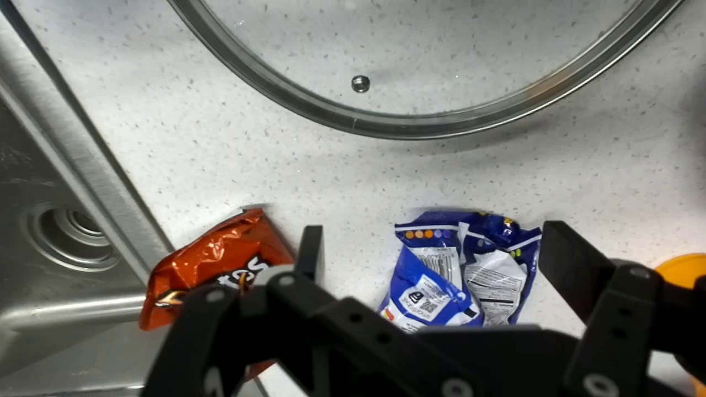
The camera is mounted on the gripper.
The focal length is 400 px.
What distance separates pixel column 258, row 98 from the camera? About 24.4 centimetres
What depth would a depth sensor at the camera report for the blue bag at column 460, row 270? About 26.3 centimetres
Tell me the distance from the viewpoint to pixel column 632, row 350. About 7.7 centimetres
